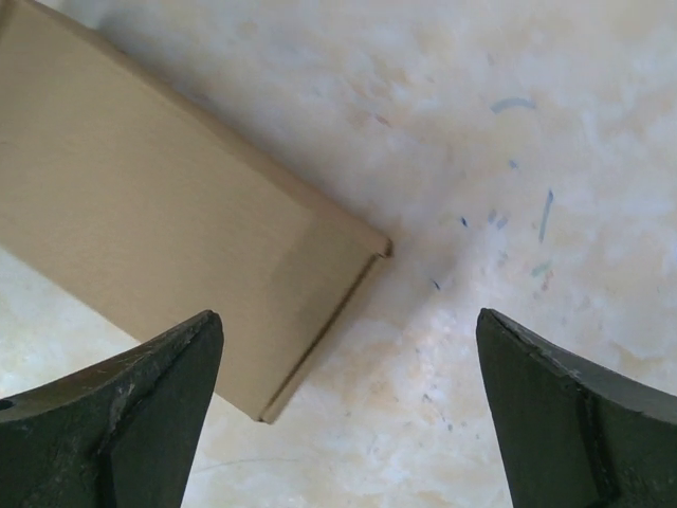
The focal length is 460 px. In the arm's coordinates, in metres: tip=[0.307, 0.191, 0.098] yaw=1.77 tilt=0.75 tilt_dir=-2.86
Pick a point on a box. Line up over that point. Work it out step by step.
Box: pixel (119, 189)
Going straight down, the gripper lands at: (356, 299)
Offset right in the image ≈ -0.095 m
Offset up in the image ≈ 0.043 m
Image right, in the arm's axes = (cos(yaw), sin(yaw)) = (cos(1.77), sin(1.77)) = (-0.198, 0.980)
Image up, in the arm's axes = (-sin(yaw), cos(yaw)) = (-0.980, -0.198)
Move = offset right × image right + offset up × image up = -0.095 × (-0.198, 0.980) + 0.043 × (-0.980, -0.198) = (-0.023, -0.102) m
Goal = tip + move = (0.307, 0.191) + (-0.023, -0.102) = (0.284, 0.089) m
Length of the move = √((-0.023)² + (-0.102)²) = 0.105 m
Already lined up (within 0.02 m)? 0.105 ≥ 0.02, so no
